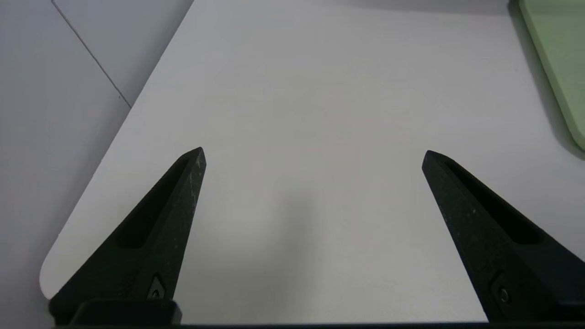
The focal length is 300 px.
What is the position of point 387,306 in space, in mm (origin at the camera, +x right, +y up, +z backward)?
(66, -96, -201)

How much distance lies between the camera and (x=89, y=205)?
249mm

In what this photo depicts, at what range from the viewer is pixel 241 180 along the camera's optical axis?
0.256 metres

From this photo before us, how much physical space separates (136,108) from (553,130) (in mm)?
406

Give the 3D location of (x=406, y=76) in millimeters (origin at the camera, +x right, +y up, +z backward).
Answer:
(122, 96, -313)

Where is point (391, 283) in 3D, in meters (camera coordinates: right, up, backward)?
(0.071, -0.083, -0.208)

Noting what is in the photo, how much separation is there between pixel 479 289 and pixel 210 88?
29.7 cm

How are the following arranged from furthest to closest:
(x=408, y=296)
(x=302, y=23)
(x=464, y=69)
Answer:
(x=302, y=23) > (x=464, y=69) > (x=408, y=296)

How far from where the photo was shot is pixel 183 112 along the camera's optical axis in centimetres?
30.0

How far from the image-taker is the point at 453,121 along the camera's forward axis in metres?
0.280

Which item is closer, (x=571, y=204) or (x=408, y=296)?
(x=408, y=296)

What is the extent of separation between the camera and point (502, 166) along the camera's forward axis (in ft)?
0.827

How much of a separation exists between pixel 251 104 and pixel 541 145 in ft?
0.894

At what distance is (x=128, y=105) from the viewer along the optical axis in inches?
12.48

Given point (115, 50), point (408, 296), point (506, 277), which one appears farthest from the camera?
point (115, 50)

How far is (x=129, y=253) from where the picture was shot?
0.072 metres

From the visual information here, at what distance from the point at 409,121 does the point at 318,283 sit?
17.3 cm

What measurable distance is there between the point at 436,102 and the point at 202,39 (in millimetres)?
280

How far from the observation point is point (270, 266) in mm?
218

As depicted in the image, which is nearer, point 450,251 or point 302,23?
point 450,251

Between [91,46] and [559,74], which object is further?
[559,74]

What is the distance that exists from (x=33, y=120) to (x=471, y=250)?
28.3cm

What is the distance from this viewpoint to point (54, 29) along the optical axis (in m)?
0.225
